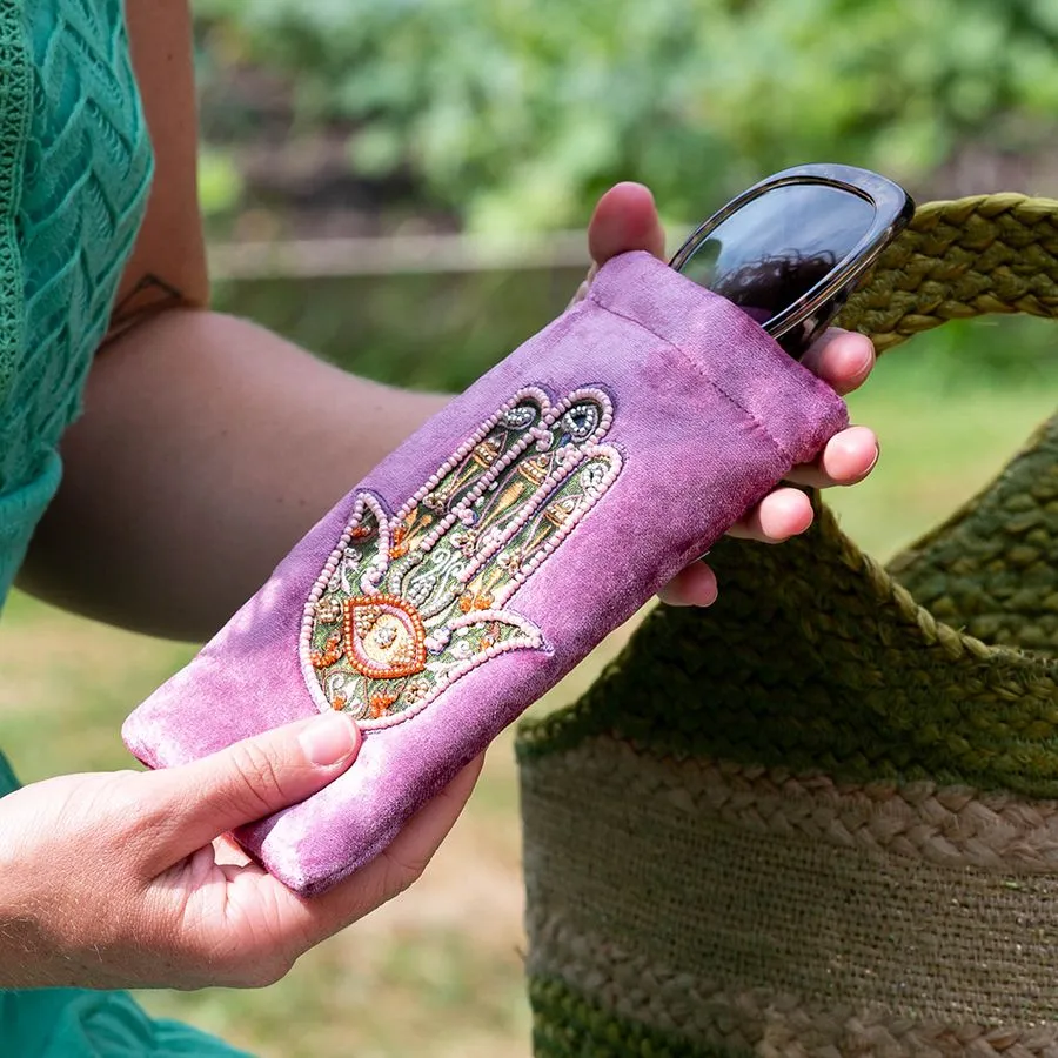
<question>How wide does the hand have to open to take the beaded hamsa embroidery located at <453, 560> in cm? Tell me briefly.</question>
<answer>5.5 cm, roughly.</answer>
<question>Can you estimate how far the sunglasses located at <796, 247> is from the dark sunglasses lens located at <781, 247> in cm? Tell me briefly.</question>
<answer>Somewhere around 0.4 cm.</answer>
